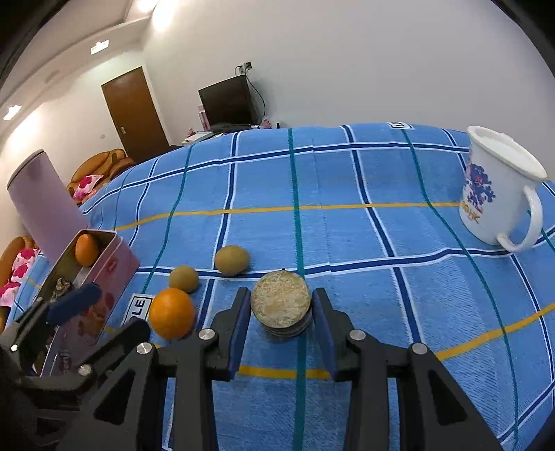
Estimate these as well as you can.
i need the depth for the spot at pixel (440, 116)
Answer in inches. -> 27.0in or so.
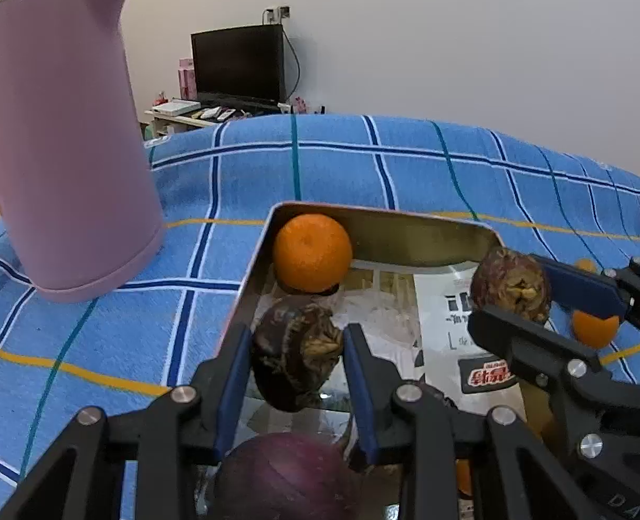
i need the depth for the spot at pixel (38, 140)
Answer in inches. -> 4.8in or so.
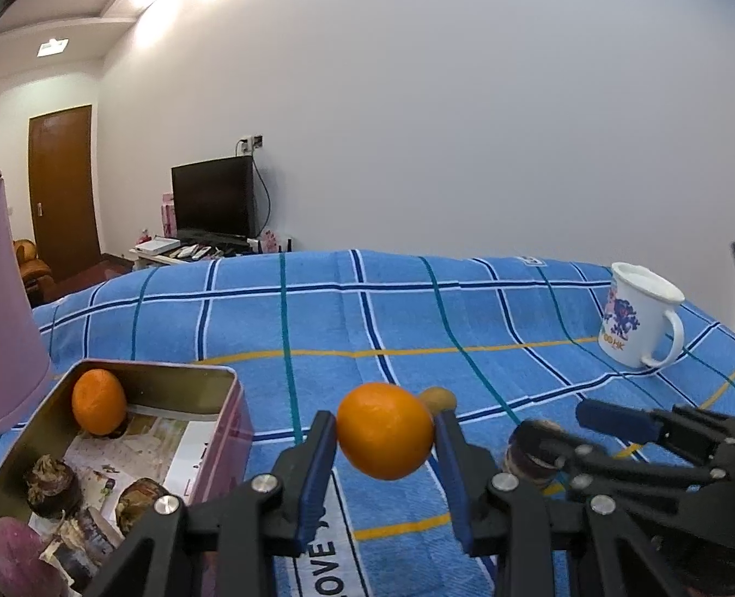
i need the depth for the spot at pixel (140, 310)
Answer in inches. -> 11.0in or so.
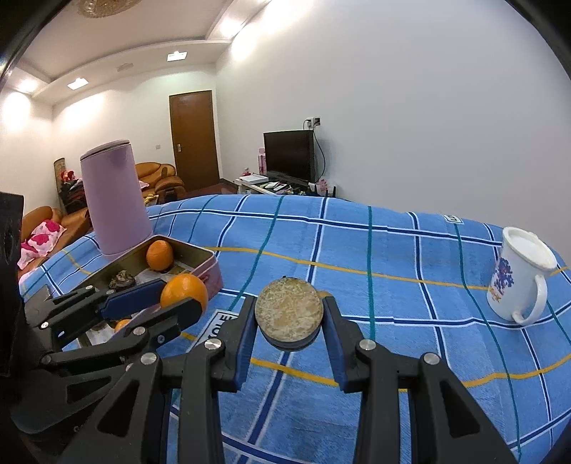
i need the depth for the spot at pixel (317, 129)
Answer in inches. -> 65.0in or so.
